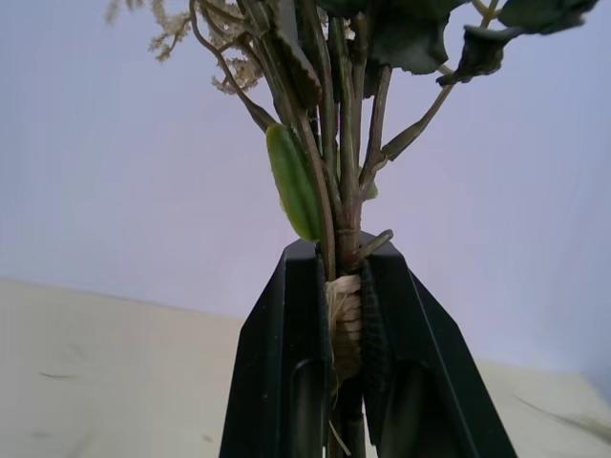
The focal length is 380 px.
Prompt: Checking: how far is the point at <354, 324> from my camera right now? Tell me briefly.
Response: Roughly 78 mm.

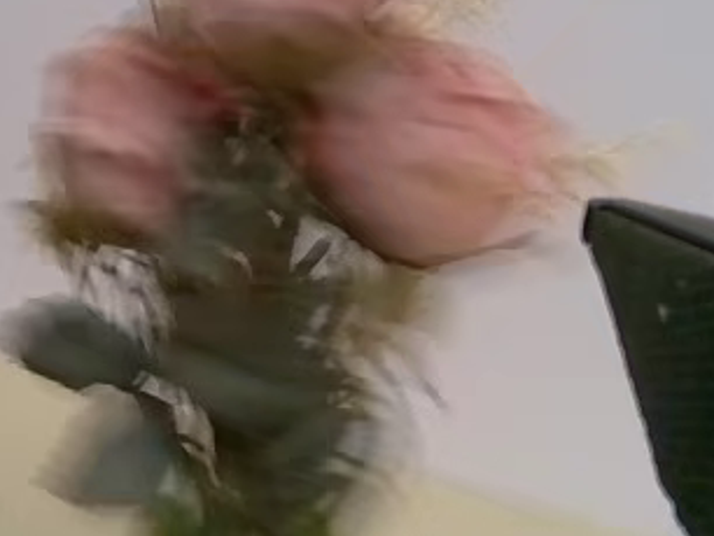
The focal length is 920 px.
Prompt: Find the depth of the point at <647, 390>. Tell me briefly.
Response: 99 mm, roughly.

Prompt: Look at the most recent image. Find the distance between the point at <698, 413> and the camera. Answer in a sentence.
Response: It's 89 mm away.

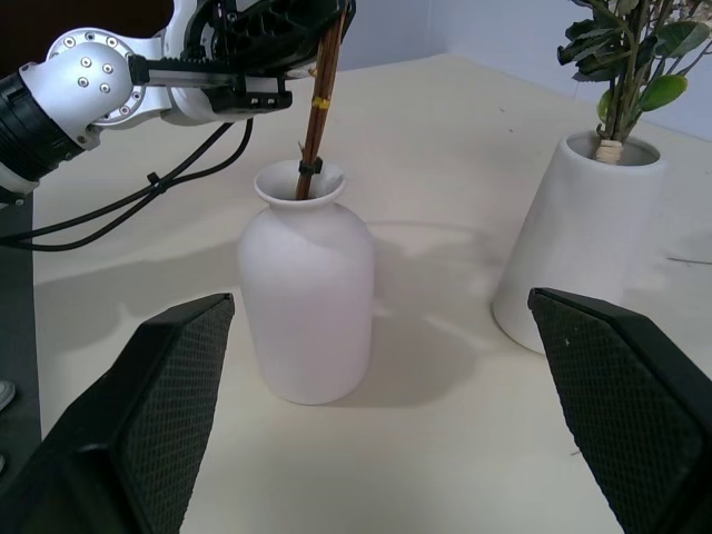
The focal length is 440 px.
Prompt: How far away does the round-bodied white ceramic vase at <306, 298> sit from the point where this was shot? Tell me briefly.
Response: 209 mm.

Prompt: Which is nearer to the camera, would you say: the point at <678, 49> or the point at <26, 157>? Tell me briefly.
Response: the point at <678, 49>

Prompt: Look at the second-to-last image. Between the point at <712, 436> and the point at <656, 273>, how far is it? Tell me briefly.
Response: Around 17 mm.

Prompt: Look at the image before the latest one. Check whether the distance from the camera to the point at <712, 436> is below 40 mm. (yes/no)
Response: no

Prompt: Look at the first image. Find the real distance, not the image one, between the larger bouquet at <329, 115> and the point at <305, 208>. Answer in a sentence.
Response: It comes to 21 mm.

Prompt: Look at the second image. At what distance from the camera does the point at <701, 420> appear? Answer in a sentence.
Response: It's about 89 mm away.

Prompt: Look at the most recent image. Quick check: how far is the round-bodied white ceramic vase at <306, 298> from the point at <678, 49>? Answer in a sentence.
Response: That's roughly 214 mm.

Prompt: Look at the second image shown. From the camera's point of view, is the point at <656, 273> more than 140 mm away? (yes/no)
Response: no

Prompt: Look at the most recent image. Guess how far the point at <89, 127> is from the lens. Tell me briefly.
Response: Maybe 267 mm.

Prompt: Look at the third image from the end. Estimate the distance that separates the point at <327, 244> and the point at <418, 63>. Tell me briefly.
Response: About 43 mm.

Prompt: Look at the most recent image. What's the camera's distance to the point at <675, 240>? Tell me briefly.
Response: Depth: 386 mm.

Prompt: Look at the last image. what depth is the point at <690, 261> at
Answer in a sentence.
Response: The camera is 364 mm from the point at <690, 261>.

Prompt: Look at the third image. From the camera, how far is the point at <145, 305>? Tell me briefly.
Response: 334 mm from the camera.

